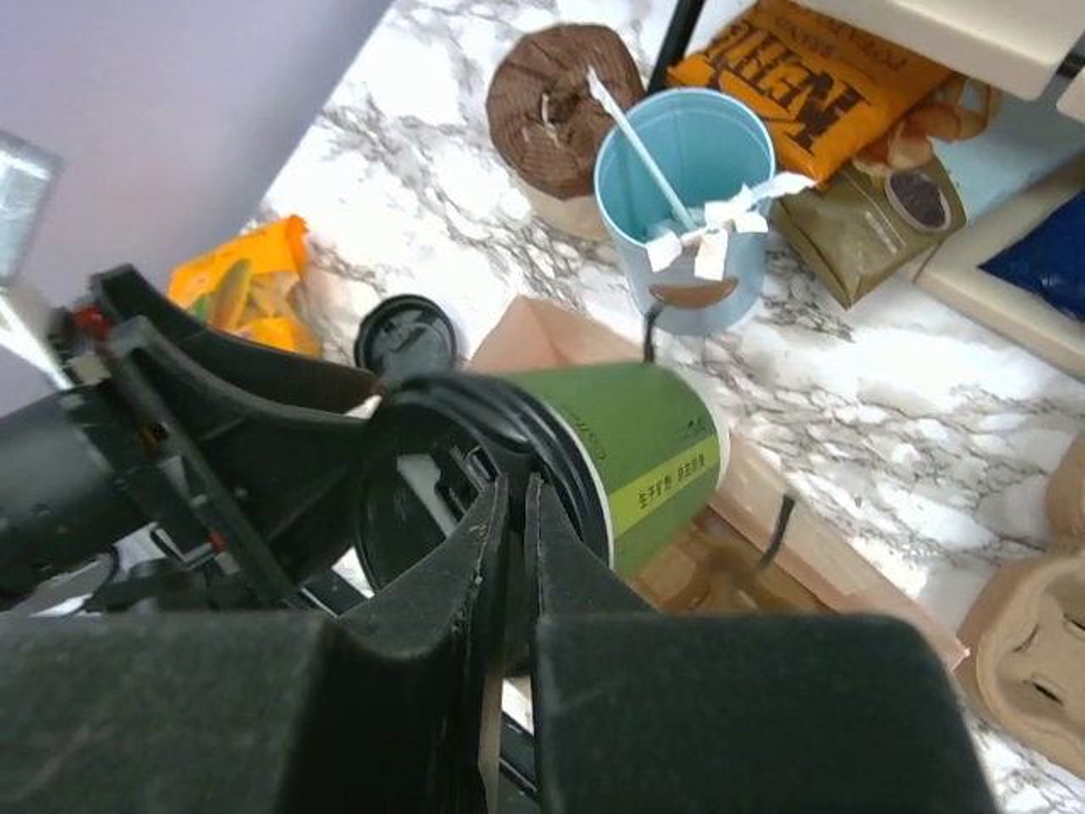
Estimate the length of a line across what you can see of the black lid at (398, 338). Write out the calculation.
Real size ≈ 8.9 cm
Endpoints: (355, 350), (452, 324)
Size in the image = √((452 - 355)² + (350 - 324)²) = 100 px
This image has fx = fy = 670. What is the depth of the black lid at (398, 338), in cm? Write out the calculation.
Distance = focal length · real size / size in the image = 670 · 8.9 / 100 = 59.6 cm
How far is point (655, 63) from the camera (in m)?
0.528
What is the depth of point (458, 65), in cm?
63.6
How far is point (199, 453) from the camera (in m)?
0.195
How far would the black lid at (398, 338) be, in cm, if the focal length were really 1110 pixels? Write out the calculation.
Distance = focal length · real size / size in the image = 1110 · 8.9 / 100 = 98.8 cm
